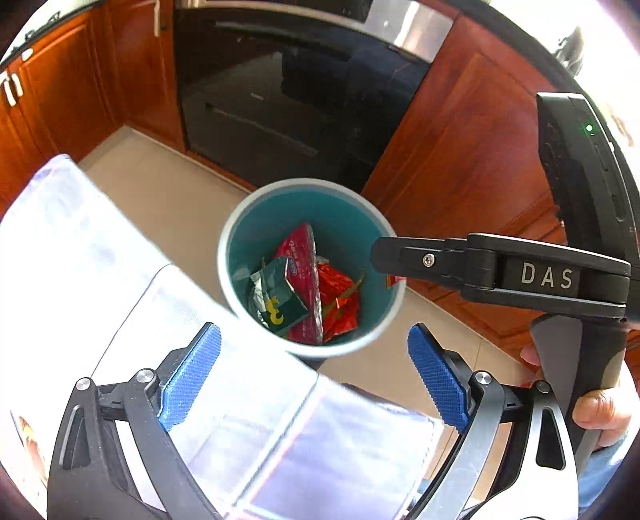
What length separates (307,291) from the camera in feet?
1.313

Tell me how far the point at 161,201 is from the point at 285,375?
2.587 ft

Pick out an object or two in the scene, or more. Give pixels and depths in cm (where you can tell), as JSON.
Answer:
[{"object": "grey cushion", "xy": [100, 260]}, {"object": "green foil packet", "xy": [279, 300]}, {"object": "red snack wrapper", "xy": [298, 249], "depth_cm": 43.2}, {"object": "tiled floor", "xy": [159, 192], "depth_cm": 72.4}]

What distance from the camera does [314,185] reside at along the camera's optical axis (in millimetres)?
347

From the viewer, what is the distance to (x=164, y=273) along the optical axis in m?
0.198

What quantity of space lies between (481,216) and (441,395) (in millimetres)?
471

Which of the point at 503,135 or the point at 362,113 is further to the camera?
the point at 362,113

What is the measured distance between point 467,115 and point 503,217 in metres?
0.215

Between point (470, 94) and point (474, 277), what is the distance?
0.365m

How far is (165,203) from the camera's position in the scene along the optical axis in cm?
71.3

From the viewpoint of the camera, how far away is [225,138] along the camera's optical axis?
2.139 ft

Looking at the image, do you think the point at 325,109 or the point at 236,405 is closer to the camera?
the point at 236,405

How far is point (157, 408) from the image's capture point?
0.054 metres

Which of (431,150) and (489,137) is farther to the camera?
(431,150)

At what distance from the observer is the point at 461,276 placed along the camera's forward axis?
89 millimetres

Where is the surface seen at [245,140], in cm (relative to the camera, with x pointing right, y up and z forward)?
(-19.8, 34.6, 62.5)

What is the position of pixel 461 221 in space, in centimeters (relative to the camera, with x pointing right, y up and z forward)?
(31.3, 8.6, 45.3)

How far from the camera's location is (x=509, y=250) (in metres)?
0.070
